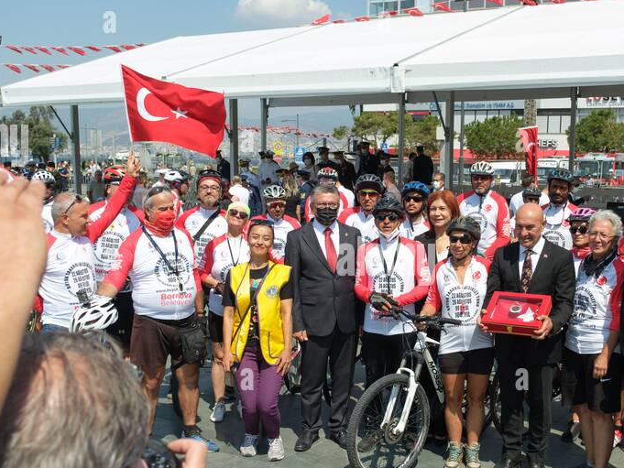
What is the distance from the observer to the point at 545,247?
5.55 meters

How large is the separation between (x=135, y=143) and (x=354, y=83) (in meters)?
2.96

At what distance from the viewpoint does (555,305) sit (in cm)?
541

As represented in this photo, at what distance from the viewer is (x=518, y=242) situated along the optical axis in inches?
224

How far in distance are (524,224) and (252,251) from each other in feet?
6.83

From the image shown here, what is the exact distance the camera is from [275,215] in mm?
7306

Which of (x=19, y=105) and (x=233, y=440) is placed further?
(x=19, y=105)

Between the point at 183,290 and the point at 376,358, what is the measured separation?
5.31 ft

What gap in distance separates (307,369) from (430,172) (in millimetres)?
9102

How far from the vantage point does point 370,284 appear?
6.16 meters

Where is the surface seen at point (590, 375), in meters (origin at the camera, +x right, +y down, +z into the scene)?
(1.96, 0.99, 5.20)

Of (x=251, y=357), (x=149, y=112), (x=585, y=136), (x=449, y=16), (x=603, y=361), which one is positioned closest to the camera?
(x=603, y=361)

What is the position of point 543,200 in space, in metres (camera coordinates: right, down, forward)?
(2.93, -0.43, 9.56)

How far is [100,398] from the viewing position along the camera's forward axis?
1187 mm

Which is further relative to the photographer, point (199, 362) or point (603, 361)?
point (199, 362)

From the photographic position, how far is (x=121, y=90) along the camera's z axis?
12.2 m

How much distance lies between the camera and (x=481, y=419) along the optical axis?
18.6ft

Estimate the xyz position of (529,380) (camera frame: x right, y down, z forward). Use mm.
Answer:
(1571, 1059, 5390)

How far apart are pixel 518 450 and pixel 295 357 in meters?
2.66

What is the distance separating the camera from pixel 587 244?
5.59m

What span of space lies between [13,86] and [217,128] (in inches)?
260

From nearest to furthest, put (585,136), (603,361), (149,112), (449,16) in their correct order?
(603,361) < (149,112) < (449,16) < (585,136)
